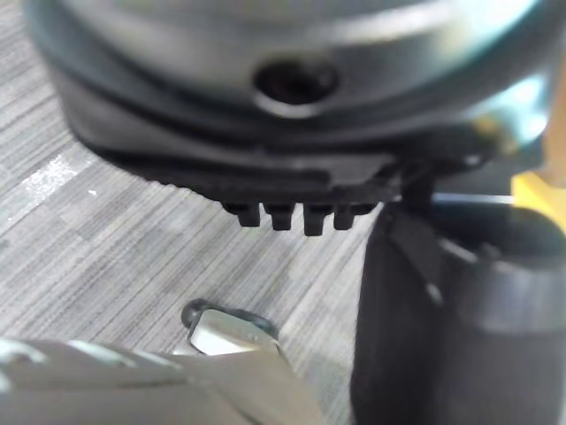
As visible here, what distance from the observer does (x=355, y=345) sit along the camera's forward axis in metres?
0.066

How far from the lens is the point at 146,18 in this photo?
0.036 meters

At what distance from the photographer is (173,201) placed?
1.954 feet

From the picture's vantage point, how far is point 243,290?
596 mm

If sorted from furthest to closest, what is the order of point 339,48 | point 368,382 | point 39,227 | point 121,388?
point 39,227 > point 121,388 > point 368,382 > point 339,48

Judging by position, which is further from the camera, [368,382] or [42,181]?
[42,181]

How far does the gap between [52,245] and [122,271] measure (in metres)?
0.147

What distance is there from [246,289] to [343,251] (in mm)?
252

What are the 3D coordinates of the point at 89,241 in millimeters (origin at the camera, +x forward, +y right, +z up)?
(553, -431, -29)

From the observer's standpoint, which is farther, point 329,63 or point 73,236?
point 73,236

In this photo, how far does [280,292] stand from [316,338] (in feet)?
0.441

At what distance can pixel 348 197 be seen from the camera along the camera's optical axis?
0.062 metres

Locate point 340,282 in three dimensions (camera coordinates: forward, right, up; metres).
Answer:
(0.645, 0.111, -0.133)

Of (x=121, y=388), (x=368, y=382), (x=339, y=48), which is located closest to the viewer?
(x=339, y=48)

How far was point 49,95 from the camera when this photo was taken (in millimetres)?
584

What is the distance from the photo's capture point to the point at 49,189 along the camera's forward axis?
1.816 ft

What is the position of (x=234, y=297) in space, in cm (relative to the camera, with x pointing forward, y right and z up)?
(59.1, -13.6, -15.6)

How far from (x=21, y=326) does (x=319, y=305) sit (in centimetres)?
60.7

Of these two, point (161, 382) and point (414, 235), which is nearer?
point (414, 235)

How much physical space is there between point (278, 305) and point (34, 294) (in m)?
0.492

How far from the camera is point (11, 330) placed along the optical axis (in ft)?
1.653

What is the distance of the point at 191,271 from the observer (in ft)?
1.905

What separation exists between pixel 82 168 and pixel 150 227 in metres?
0.193
